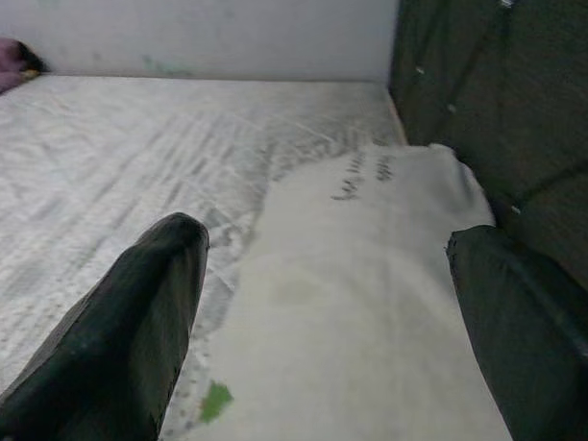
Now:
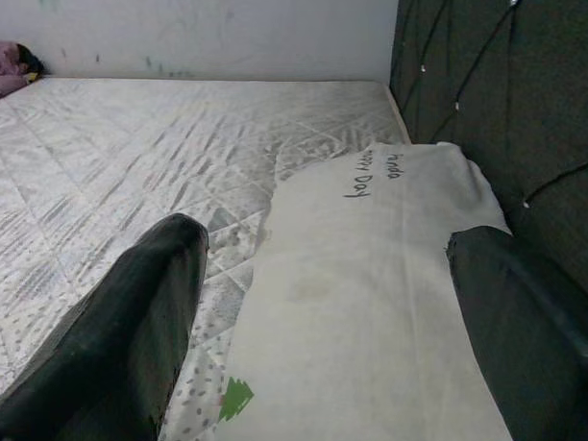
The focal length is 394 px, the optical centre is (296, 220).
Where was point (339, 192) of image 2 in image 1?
[328, 194]
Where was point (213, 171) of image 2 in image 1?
[208, 171]
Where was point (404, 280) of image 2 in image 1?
[388, 284]
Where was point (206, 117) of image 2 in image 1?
[203, 117]
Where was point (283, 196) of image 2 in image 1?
[275, 197]
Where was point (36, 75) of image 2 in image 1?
[34, 72]
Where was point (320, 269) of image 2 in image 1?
[305, 272]
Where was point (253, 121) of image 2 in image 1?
[250, 121]
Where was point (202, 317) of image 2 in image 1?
hidden
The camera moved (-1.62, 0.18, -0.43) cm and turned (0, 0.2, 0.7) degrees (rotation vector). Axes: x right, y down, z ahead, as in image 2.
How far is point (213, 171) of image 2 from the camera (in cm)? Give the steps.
Same point in image 1: (208, 171)
Lens distortion: small
With the camera's turn undone = (208, 171) rotated by (0, -0.2, -0.7) degrees = (206, 172)
Disparity in x = 206 - 213 = -7 px, too small to triangulate
Estimated depth ≈ 87.3 cm
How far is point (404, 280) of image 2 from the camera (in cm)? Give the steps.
Same point in image 1: (388, 284)
Lens distortion: small
With the camera's turn undone = (388, 284) rotated by (0, -0.2, -0.7) degrees = (387, 283)
Disparity in x = 387 - 404 = -17 px
Pixels from centre = 387 - 296 = 91 px
Depth = (focal length · move right - pixels from centre · move ahead) / disparity = (394 · (-1.62) - 91 · (-0.43)) / (-17) = (-638.28 - (-39.13)) / (-17) = -599.15 / (-17) = 35.2 cm
